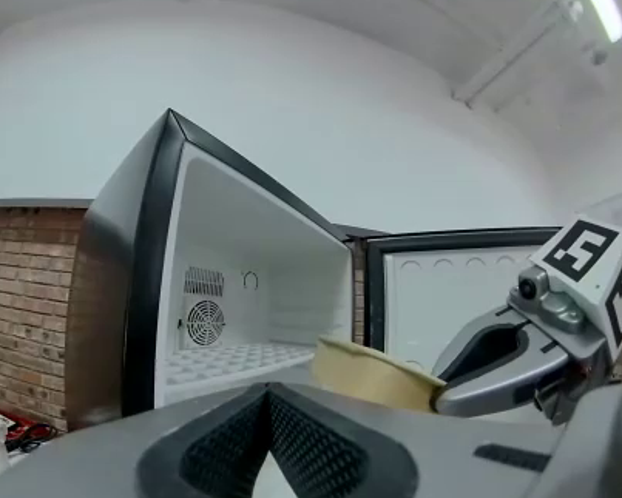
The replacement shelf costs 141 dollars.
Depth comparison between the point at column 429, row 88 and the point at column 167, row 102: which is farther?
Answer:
point at column 429, row 88
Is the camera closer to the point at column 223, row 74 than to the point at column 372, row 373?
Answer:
no
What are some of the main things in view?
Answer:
An open fridge or freezer, robot grippers, a yellowish object, walls
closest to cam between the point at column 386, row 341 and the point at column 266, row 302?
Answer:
point at column 386, row 341
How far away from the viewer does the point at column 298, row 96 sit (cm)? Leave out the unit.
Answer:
102.8
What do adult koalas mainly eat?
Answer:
Adult koalas mainly eat eucalyptus leaves.
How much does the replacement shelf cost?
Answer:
The replacement shelf costs 141 dollars.
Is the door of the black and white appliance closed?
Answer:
No, it's open
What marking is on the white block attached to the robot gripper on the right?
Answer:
It has a black and white square marker pattern on it.
